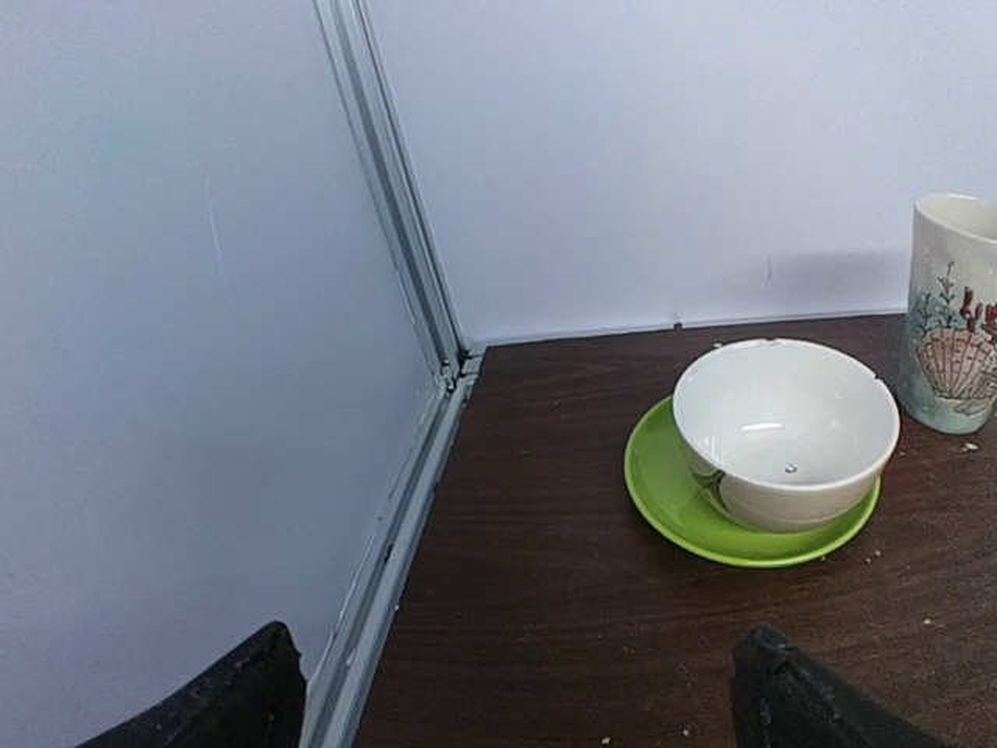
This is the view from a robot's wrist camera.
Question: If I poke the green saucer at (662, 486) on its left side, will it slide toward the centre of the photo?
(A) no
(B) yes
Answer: (A) no

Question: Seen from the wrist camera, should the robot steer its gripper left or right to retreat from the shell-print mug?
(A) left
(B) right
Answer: (A) left

